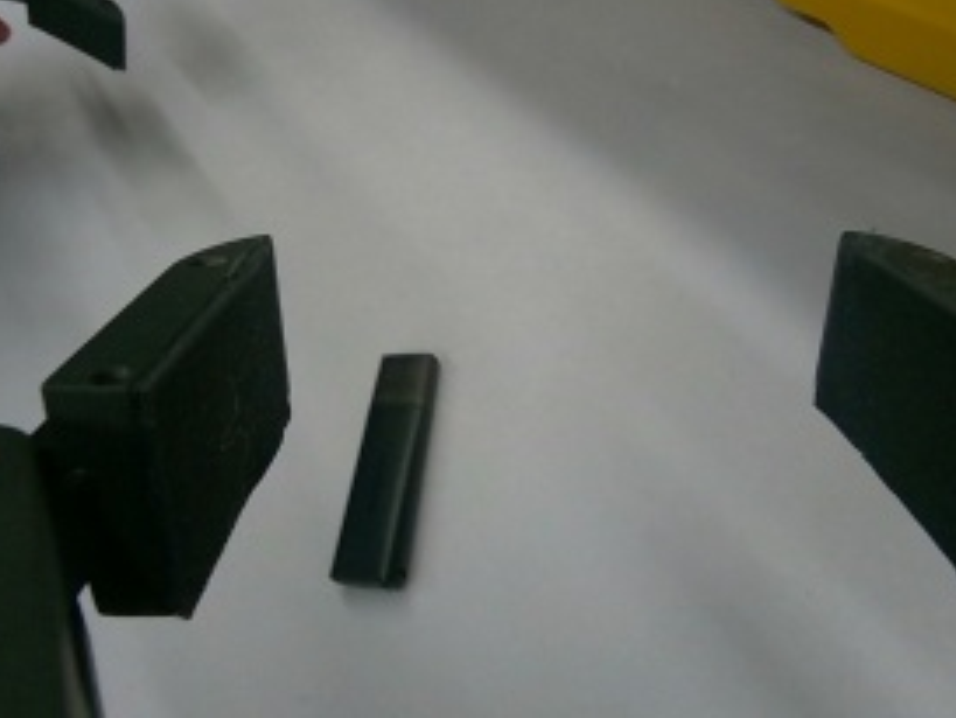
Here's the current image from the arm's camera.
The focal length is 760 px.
wondering how long the bar at (390, 467) is
Report lengths in cm.
Answer: Approx. 5.9 cm.
Edge to edge, how wide is the bar at (390, 467) in cm?
Answer: Approx. 1.6 cm.
